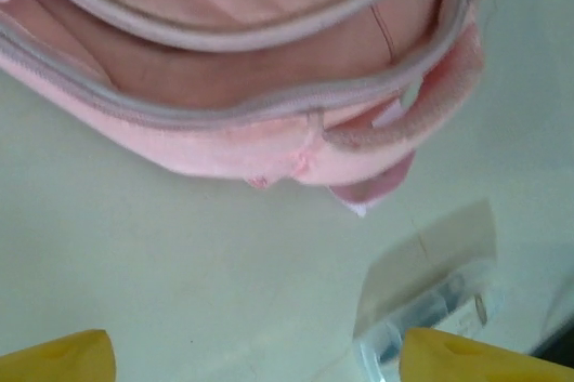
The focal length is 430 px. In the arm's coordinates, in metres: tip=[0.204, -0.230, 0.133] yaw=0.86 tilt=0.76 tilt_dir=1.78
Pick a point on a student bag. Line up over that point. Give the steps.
Student bag: at (227, 64)
Where the gripper would land: (130, 299)
Gap right in the image ≈ 0.023 m
Gap up in the image ≈ 0.095 m
Image right, in the arm's axes = (cos(yaw), sin(yaw)) = (cos(0.86), sin(0.86)) = (0.652, 0.758)
Image up, in the arm's axes = (-sin(yaw), cos(yaw)) = (-0.758, 0.652)
Move = gap right × image right + gap up × image up = 0.023 × (0.652, 0.758) + 0.095 × (-0.758, 0.652) = (-0.057, 0.079) m
Target = tip + move = (0.204, -0.230) + (-0.057, 0.079) = (0.147, -0.151) m
Length of the move = √((-0.057)² + 0.079²) = 0.097 m
Lined up already (within 0.02 m)? 0.097 ≥ 0.02, so no
